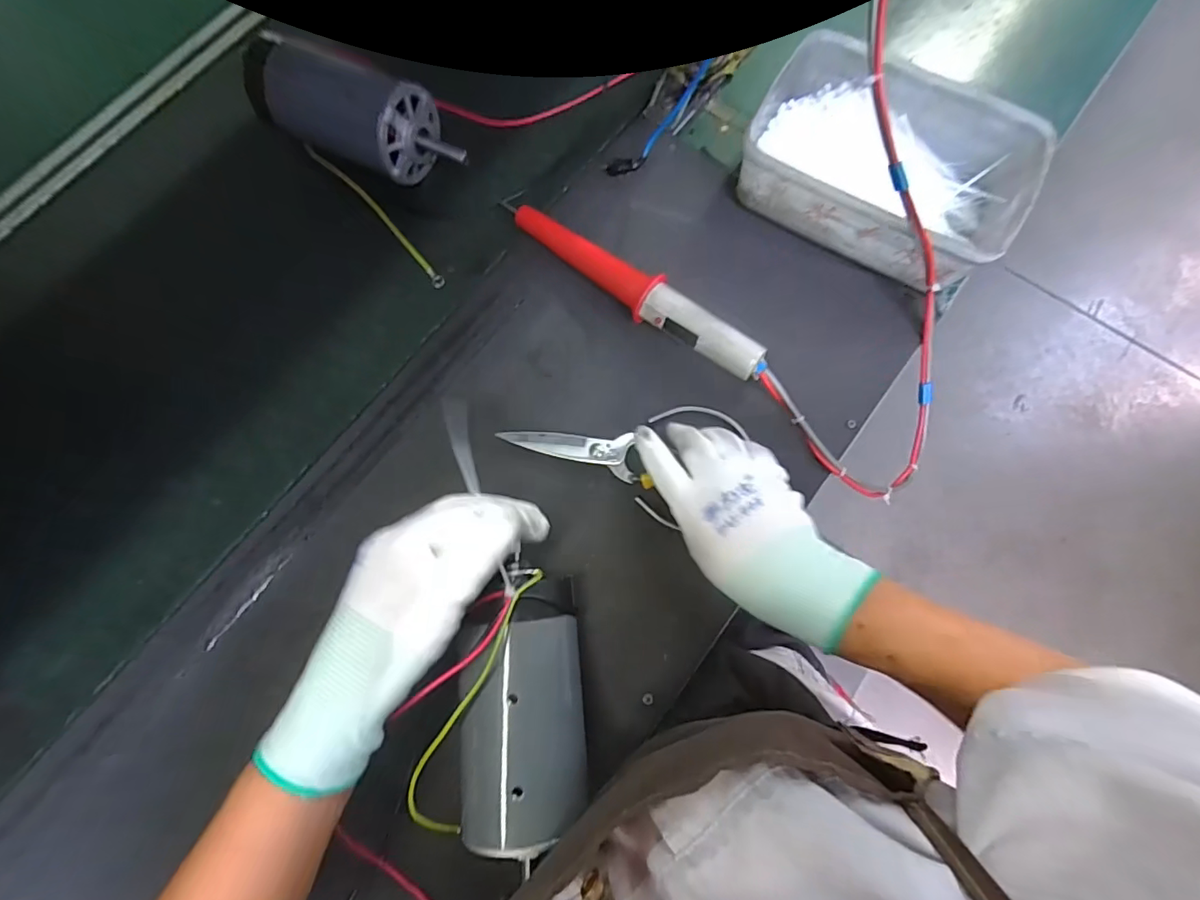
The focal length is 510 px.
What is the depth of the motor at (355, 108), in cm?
45.4
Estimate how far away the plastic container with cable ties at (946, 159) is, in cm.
43.6
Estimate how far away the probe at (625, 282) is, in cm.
43.3
